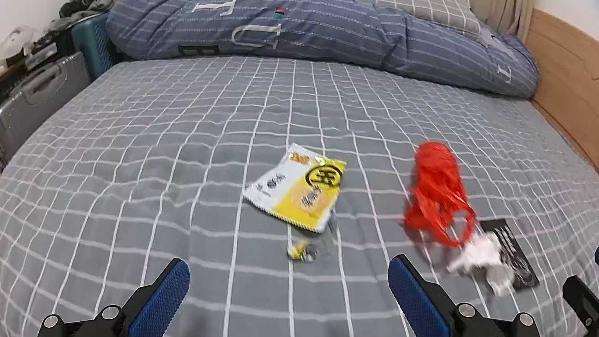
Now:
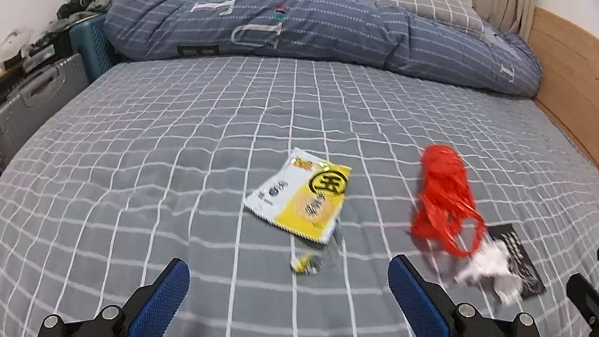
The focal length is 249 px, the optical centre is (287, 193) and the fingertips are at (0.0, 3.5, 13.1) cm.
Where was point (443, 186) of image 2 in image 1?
[435, 180]
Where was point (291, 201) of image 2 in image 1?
[289, 193]
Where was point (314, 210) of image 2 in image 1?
[310, 201]
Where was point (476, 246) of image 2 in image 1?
[467, 237]
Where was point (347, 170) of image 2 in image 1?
[342, 164]
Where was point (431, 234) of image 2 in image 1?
[423, 224]
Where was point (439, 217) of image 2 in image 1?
[431, 209]
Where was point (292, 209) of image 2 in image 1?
[289, 200]
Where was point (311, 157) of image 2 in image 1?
[308, 152]
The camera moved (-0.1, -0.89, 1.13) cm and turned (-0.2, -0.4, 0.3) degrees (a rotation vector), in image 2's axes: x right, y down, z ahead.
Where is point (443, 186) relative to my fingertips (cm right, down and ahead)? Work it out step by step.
Match in image 1: (435, 180)
Lens distortion: too large to triangulate
Depth by eye ≈ 22.1 cm
Right of the camera ≈ 16.2 cm
Down from the camera ≈ -0.8 cm
From the fingertips = (right, down, depth) - fingertips = (16.2, -0.8, 22.1) - (0.0, 3.5, 13.1) = (16.2, -4.3, 9.0) cm
If I closed now, would that point be between the fingertips? no
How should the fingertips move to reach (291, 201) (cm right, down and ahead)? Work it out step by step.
Match in image 1: (289, 193)
Lens distortion: small
Without the rotation = (289, 193) rotated by (0.2, 0.4, -0.3) degrees = (291, 192)
Shift in y = 192 - 201 = -9 px, too small to triangulate
Depth by eye ≈ 24.3 cm
Right of the camera = (x - centre x) × depth / focal length = (291 - 287) × 24.3 / 249 = 0.4 cm
Down from the camera = (y - centre y) × depth / focal length = (201 - 193) × 24.3 / 249 = 0.8 cm
From the fingertips = (right, down, depth) - fingertips = (0.4, 0.8, 24.3) - (0.0, 3.5, 13.1) = (0.4, -2.7, 11.2) cm
If I closed now, would that point be between the fingertips? no
